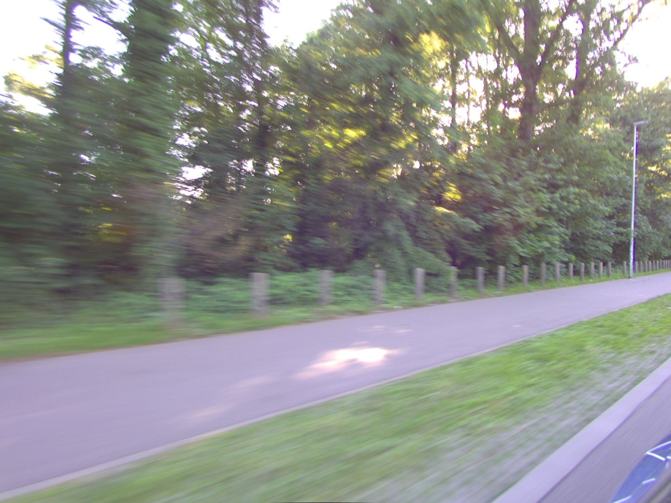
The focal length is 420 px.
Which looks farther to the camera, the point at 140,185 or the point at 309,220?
the point at 309,220

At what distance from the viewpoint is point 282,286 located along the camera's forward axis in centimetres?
914

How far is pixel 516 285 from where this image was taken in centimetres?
1544

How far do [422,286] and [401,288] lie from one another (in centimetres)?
81

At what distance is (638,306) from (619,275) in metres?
14.7

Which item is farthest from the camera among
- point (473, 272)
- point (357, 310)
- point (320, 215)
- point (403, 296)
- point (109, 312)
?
point (473, 272)

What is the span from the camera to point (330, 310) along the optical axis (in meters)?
8.62

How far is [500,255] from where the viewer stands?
16602 millimetres

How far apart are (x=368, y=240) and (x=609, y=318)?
6.70m

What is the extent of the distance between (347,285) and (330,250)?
3.07 m

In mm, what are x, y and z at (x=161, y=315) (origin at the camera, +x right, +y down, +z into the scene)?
(-2973, 1050, 7065)

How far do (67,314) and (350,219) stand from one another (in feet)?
30.5

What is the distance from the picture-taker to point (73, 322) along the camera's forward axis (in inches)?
248

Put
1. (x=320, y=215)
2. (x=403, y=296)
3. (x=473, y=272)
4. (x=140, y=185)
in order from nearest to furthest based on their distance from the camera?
1. (x=140, y=185)
2. (x=403, y=296)
3. (x=320, y=215)
4. (x=473, y=272)

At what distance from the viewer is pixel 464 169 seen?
15.1 m

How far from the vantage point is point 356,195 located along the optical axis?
45.0 ft

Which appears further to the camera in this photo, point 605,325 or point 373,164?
point 373,164

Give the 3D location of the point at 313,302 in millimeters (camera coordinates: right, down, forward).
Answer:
(-515, 1147, 9656)

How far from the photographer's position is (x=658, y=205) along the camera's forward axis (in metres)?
30.8

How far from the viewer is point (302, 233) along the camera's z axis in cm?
1527

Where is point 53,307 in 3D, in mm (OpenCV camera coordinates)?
(-5293, 1007, 7708)

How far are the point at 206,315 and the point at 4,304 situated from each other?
2.95 metres
